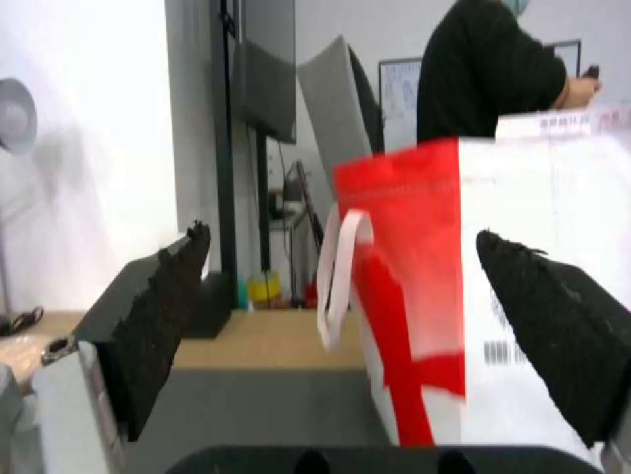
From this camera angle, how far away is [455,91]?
1.110 metres

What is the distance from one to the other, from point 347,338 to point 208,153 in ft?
2.100

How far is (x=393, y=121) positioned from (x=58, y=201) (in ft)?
7.440

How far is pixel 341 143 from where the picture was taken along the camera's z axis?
1.836 meters

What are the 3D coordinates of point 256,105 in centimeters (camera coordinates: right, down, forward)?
(-16.6, -27.0, 85.5)

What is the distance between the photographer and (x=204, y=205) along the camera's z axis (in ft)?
3.258

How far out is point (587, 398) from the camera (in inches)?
3.04

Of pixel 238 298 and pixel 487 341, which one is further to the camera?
pixel 238 298

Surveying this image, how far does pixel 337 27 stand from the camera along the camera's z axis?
107.42 inches

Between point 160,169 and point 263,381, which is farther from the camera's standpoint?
point 160,169

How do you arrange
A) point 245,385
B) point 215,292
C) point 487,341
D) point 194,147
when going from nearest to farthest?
1. point 487,341
2. point 245,385
3. point 215,292
4. point 194,147

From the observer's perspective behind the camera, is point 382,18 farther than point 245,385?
Yes

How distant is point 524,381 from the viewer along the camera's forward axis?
0.790ft

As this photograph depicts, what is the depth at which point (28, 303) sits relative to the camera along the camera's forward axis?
911 millimetres

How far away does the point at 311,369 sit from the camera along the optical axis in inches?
23.30

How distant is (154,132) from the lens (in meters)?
0.833

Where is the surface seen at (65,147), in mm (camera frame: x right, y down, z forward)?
(-695, -187, 857)

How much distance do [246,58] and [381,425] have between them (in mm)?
679

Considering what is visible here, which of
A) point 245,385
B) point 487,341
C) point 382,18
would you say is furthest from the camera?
point 382,18

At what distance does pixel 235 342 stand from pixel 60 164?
644 mm

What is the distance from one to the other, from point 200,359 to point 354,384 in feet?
1.025

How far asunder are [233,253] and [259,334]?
12.00 inches

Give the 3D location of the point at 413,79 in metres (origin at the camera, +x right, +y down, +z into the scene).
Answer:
(0.773, -0.956, 2.537)
